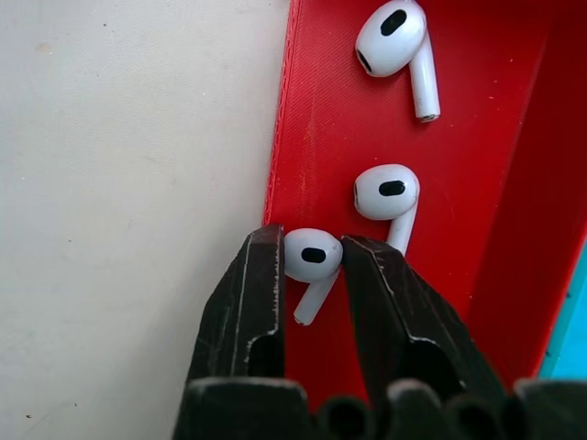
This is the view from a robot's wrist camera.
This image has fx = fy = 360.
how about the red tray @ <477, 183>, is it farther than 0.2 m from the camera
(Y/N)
N

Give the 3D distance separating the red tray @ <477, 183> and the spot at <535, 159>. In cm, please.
about 1.5 cm

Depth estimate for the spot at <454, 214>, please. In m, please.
about 0.106 m

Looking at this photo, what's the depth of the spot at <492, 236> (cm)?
about 10.7 cm

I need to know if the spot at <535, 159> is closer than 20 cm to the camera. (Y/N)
Y

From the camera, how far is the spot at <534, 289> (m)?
about 0.092 m

